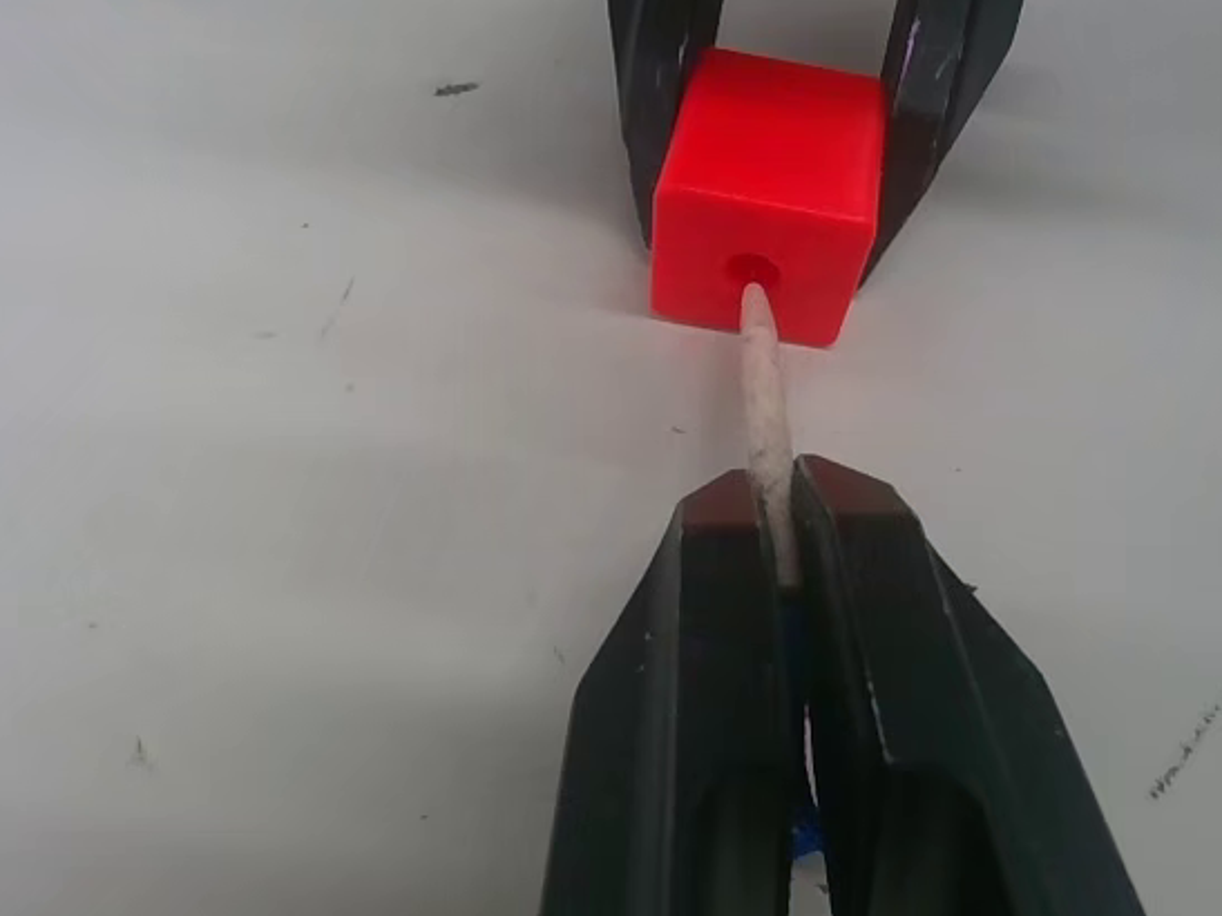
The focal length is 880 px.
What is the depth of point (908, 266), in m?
0.14
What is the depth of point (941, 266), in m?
0.14
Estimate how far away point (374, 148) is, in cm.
14.6
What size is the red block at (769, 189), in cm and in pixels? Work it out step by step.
Actual size ~ 3.3 cm
Edges: (753, 278), (793, 62)
Size in the image = sqrt((793 - 753)**2 + (278 - 62)**2) = 220 px
